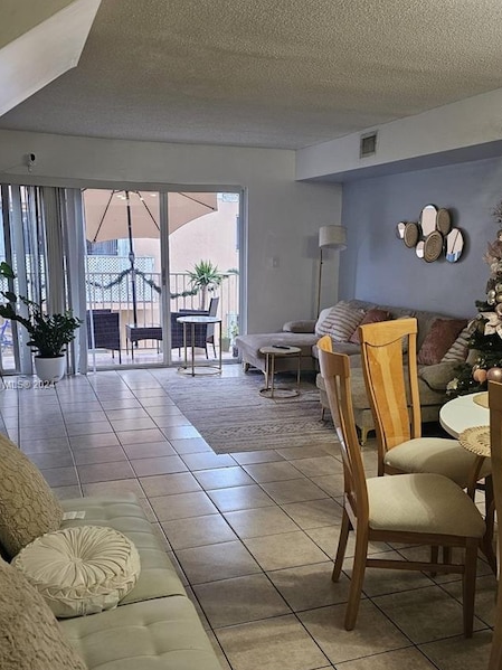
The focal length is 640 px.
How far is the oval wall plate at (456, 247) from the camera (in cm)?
571.1
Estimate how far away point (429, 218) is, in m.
6.043
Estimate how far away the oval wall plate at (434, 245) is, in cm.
595.3
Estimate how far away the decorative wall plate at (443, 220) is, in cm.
582.4
